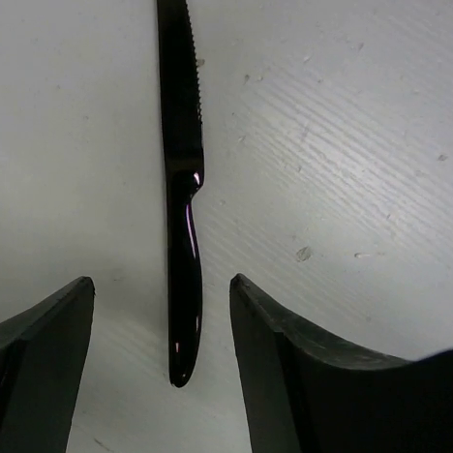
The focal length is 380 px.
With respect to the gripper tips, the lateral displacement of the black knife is 0.010 m right.
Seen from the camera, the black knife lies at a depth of 0.185 m.
